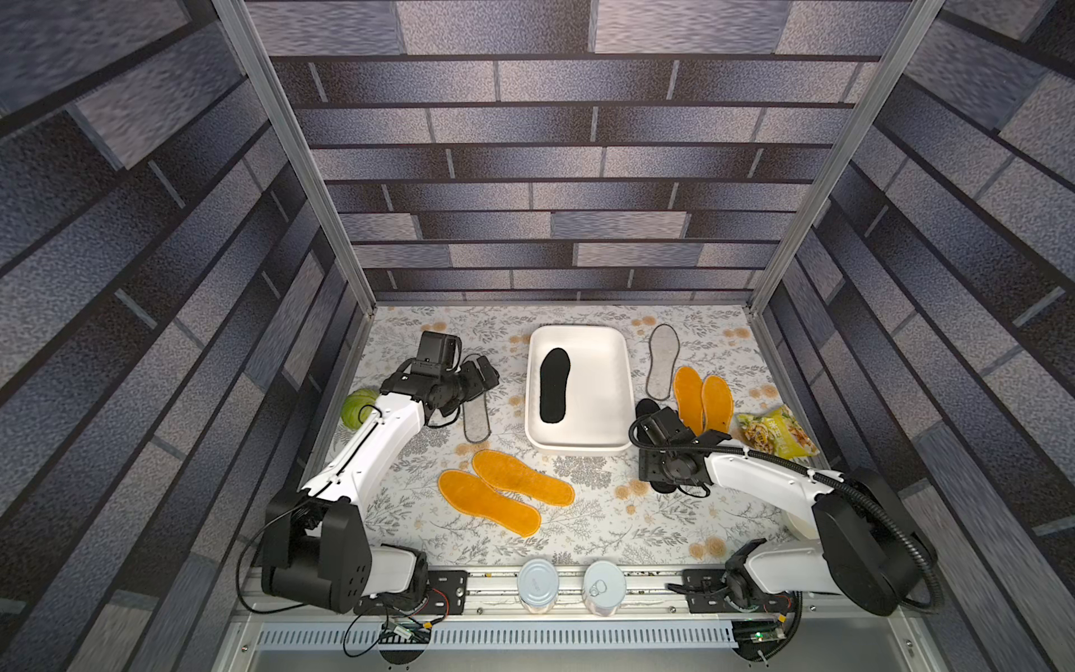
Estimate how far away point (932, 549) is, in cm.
44.2
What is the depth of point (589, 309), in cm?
122.6
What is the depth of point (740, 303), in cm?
125.0
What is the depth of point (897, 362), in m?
0.78
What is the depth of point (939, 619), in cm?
69.9
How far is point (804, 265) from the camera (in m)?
1.06
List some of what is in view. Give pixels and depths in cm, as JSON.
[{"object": "orange fuzzy insole", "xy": [499, 471], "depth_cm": 90.1}, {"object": "aluminium base rail", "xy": [705, 614], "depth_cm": 73.3}, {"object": "orange fuzzy insole", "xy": [464, 492], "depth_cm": 87.2}]
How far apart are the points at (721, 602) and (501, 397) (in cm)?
61.7
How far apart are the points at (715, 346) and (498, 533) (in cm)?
75.6
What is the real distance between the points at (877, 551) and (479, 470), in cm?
69.0
